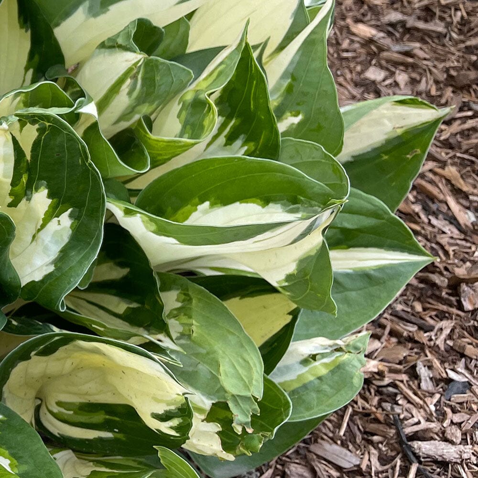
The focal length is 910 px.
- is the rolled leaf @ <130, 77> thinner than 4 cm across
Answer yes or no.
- no
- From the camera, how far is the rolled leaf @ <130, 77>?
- 53.8 cm
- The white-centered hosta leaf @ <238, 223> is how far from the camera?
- 51.4 cm
